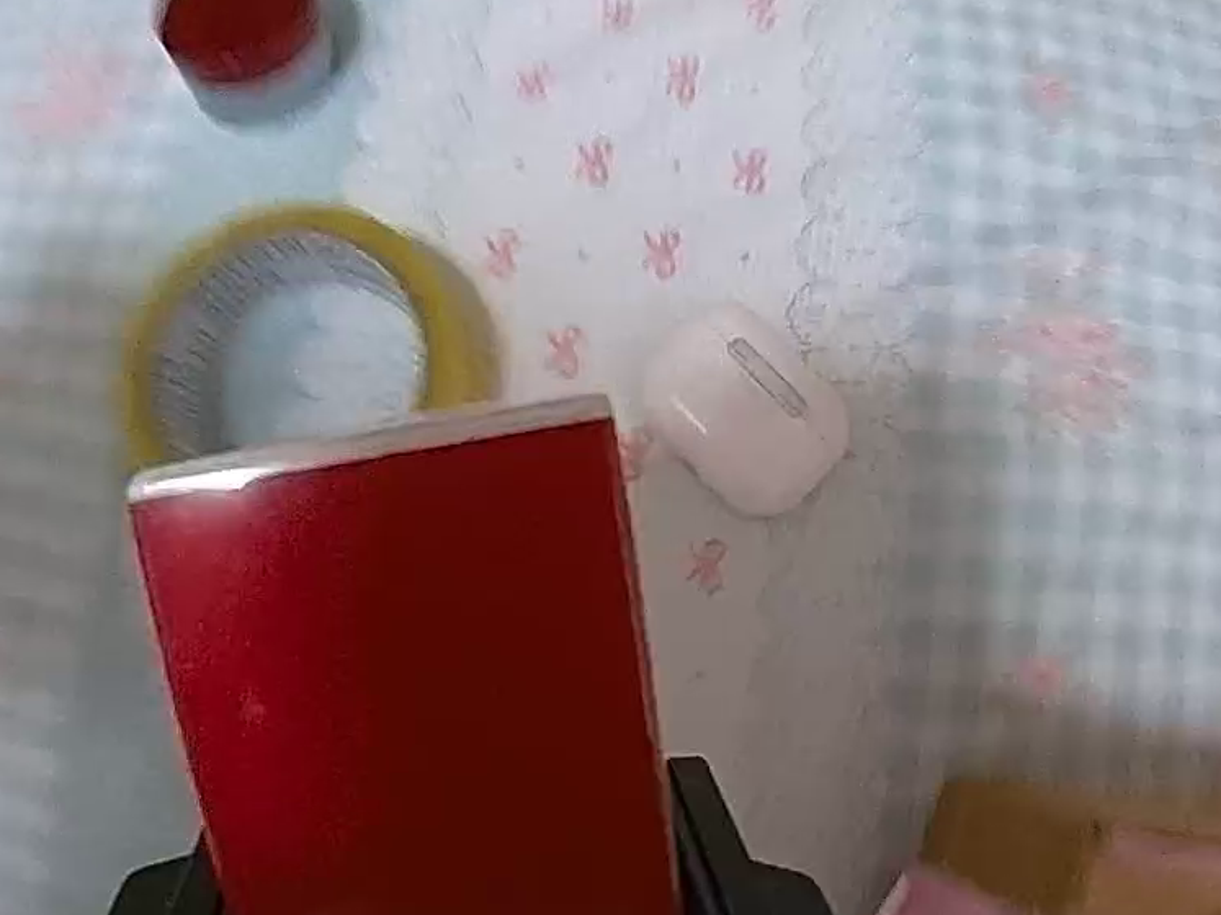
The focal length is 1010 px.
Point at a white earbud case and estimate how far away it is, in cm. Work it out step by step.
Position in the image: (749, 404)
Endpoints: (663, 341), (828, 478)
Size in pixels = √((828 − 663)² + (478 − 341)²) = 214 px
Actual size ≈ 6.1 cm
Distance = focal length × actual size / size in pixels = 1010 × 6.1 / 214 = 28.8 cm
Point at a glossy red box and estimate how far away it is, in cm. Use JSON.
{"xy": [447, 853], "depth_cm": 8.6}
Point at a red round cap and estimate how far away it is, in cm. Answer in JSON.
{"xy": [242, 28], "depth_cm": 28.2}
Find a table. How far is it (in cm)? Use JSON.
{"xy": [1198, 69], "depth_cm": 26.6}
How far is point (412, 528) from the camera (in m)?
0.081
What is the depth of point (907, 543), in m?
0.263
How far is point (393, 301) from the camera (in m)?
0.293
